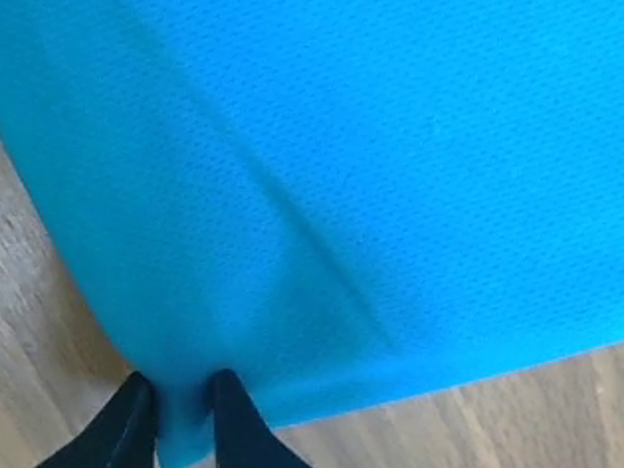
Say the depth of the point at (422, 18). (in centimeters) Roughly 12.7 cm from the viewpoint.
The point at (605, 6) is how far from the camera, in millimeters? Roughly 132 mm from the viewpoint.
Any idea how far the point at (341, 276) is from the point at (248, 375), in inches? I get 1.0 in.
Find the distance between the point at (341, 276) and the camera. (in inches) Approximately 5.6 in.
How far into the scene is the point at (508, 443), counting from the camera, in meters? The depth is 0.164 m.
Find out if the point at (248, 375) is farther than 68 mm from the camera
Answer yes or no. yes
